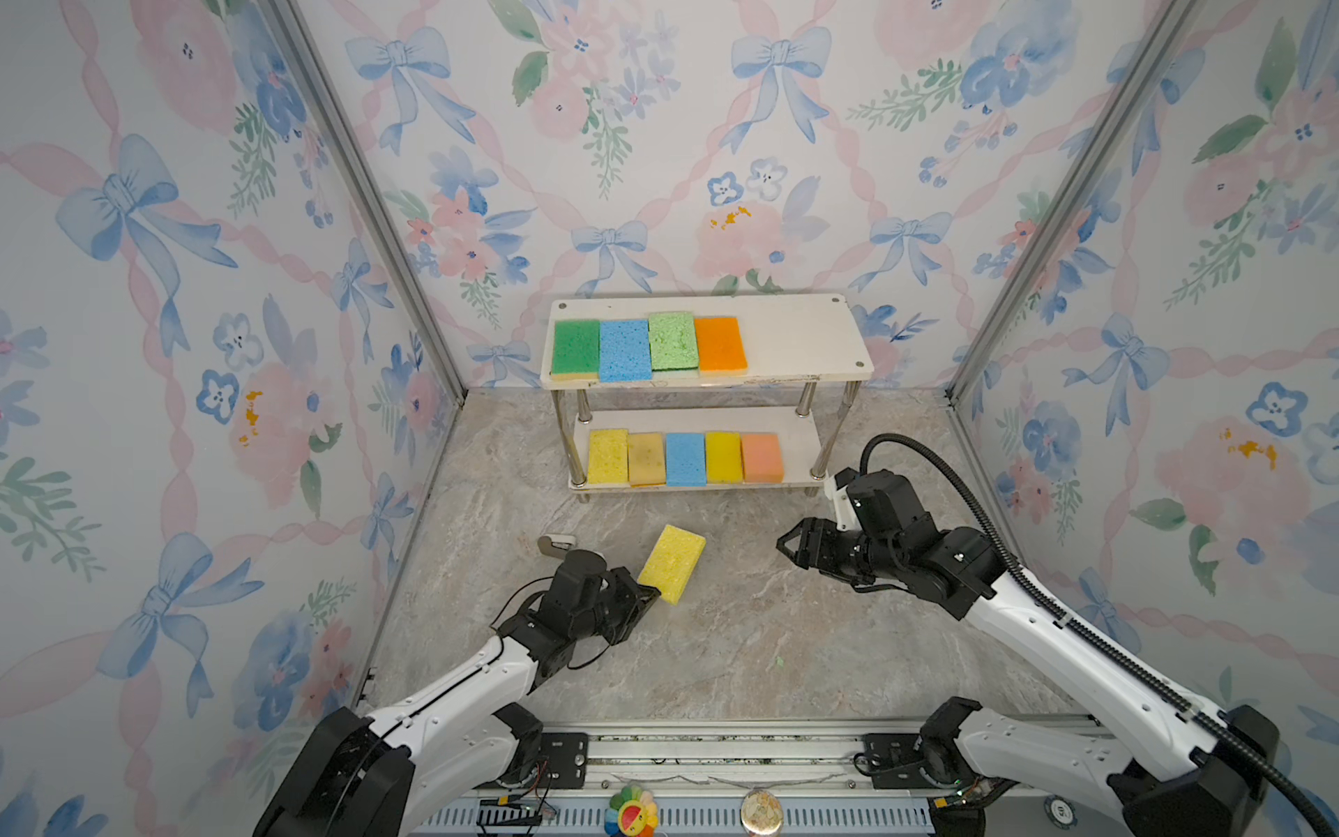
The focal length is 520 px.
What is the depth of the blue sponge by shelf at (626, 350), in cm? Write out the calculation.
Endpoints: (600, 351), (651, 348)
True size: about 7.7 cm
Size in the image = sqrt((651 - 600)^2 + (351 - 348)^2) = 51 px
Depth = focal length * true size / size in the image = 520 * 7.7 / 51 = 78.5 cm
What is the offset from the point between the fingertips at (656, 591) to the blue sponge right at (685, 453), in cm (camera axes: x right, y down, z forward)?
5.0, -22.2, 17.0
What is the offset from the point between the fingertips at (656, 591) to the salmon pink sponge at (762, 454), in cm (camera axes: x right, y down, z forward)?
19.9, -22.1, 16.3
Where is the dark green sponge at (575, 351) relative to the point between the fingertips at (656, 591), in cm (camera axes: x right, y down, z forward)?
-11.6, -37.8, -7.9
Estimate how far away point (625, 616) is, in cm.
75.3
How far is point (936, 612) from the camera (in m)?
0.90
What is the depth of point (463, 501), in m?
1.04
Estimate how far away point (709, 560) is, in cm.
96.2
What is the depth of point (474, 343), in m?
1.16
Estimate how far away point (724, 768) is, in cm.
75.7
